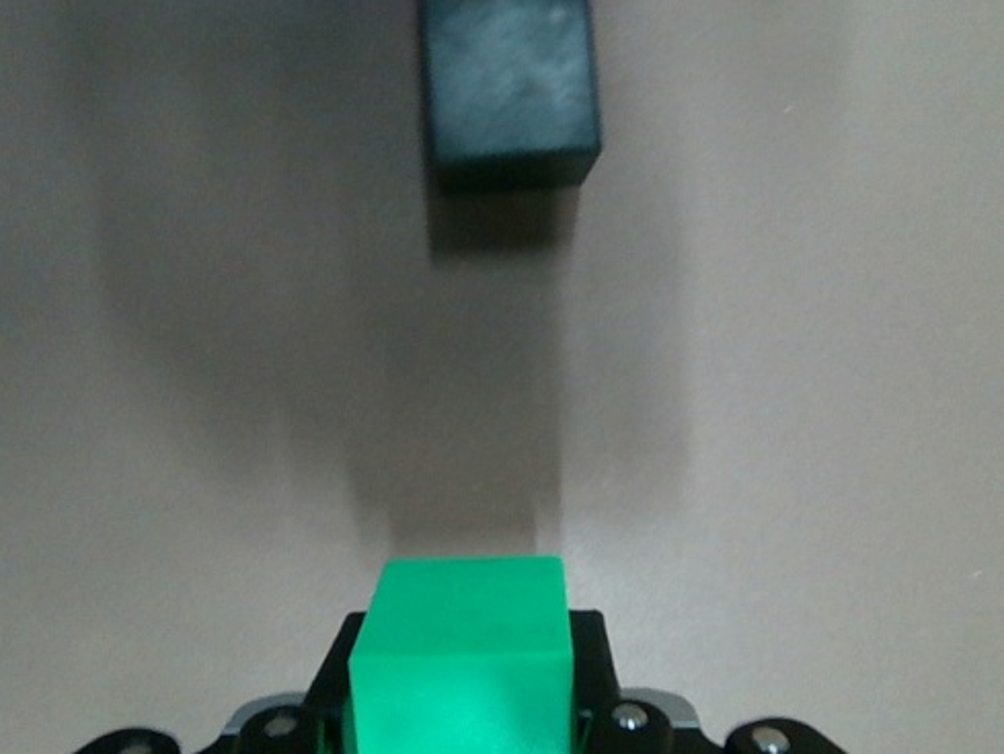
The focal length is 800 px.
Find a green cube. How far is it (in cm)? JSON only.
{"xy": [469, 722], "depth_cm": 11.8}
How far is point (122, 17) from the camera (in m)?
0.187
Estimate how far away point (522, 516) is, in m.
0.197
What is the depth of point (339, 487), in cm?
19.4
